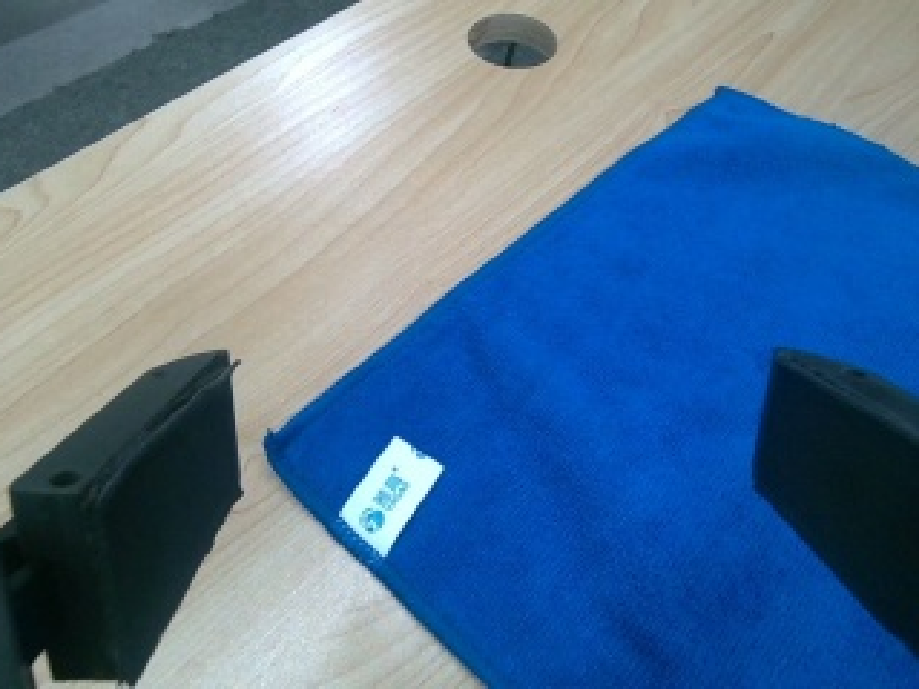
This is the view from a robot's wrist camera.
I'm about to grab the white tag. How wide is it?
21 millimeters
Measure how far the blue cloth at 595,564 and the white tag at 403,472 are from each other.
68 millimeters
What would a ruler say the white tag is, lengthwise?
34 millimeters
